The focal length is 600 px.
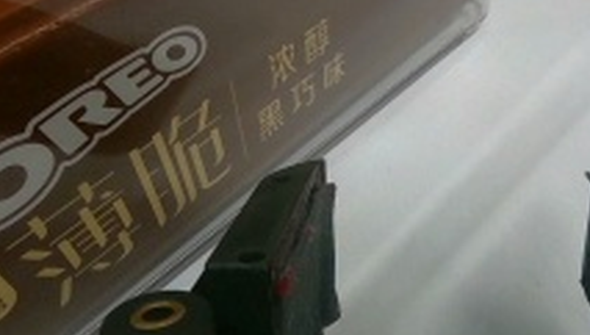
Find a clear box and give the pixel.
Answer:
[469,1]

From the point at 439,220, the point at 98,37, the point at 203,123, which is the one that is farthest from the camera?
the point at 439,220

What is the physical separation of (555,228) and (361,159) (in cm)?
4.8

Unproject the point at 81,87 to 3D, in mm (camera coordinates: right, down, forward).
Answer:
(-28, -11, 86)

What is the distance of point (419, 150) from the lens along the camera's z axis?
14.3 centimetres

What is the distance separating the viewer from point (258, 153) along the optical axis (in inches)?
4.82

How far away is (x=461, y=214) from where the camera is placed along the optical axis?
131mm

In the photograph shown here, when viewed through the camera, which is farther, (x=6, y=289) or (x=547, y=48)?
(x=547, y=48)

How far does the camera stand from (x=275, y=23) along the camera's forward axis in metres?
0.107

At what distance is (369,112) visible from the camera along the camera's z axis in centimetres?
14.8

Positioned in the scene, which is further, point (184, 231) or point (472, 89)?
point (472, 89)

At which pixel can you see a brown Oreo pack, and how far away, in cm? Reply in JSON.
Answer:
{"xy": [98, 109], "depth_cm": 9.0}

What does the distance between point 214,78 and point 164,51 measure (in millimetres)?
12

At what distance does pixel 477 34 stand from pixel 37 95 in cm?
12.1

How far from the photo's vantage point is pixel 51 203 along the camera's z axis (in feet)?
0.303

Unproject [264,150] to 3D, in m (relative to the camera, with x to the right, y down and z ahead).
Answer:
(-0.005, -0.003, 0.123)

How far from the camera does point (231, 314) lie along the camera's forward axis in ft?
0.234

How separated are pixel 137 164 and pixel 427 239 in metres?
0.062

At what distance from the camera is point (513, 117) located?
14.7cm
